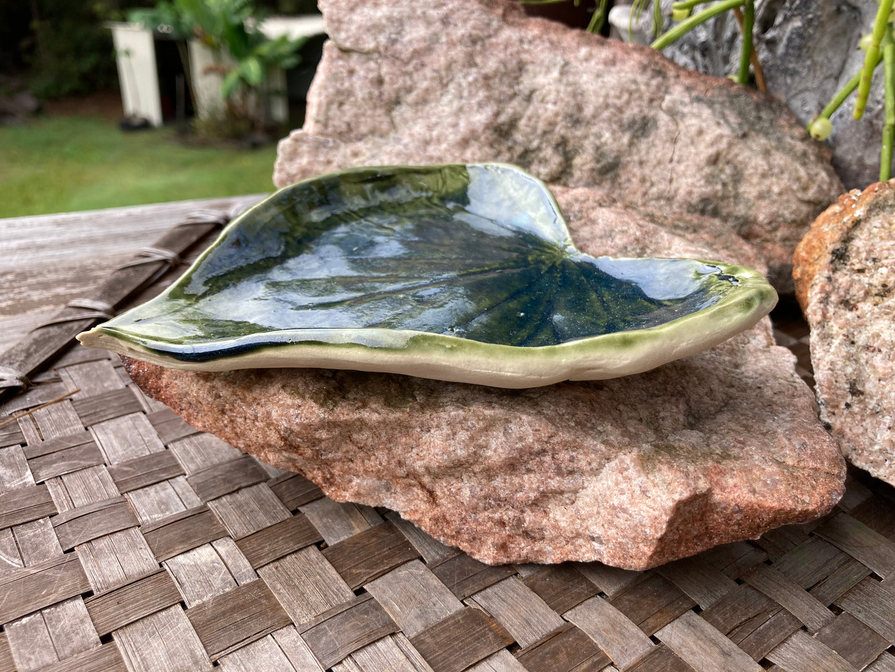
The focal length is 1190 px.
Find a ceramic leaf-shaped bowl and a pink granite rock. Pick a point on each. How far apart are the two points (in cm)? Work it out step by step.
Ceramic leaf-shaped bowl: at (432, 287), depth ≈ 34.3 cm
Pink granite rock: at (549, 436), depth ≈ 31.3 cm
Difference across the image ≈ 5.1 cm
Depth difference = 34.3 - 31.3 = 3.0 cm
Straight-line distance = √(difference across the image² + depth difference²) = √(5.1² + 3.0²) = 5.9 cm
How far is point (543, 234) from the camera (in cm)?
37.3
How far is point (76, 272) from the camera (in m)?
0.480
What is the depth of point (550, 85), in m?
0.444
